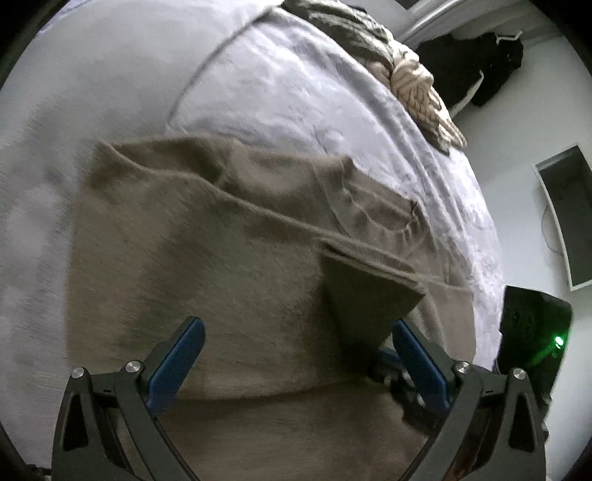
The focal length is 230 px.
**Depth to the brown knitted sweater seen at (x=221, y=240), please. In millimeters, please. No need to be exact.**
138

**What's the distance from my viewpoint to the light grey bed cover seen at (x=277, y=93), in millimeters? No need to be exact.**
213

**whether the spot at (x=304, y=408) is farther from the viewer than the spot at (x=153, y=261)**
Yep.

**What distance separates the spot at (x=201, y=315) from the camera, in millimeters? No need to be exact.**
120

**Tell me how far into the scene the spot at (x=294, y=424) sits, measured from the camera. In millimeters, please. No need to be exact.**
128

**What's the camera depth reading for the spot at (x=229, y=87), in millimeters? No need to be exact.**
182

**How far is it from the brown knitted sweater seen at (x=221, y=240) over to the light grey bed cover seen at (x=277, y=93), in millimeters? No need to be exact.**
189

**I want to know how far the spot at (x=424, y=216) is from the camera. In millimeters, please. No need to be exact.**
282

